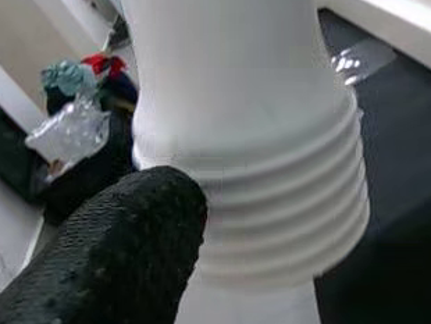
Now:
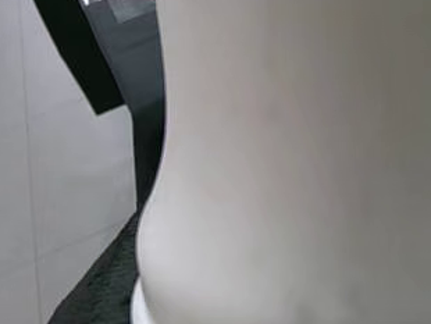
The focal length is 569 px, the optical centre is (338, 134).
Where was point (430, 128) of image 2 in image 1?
out of view
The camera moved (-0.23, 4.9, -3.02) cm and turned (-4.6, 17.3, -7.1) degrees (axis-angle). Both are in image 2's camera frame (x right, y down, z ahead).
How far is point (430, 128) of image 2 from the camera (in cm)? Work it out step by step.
In image 1: out of view, so can't triangulate
Depth by eye ≈ 6.4 cm
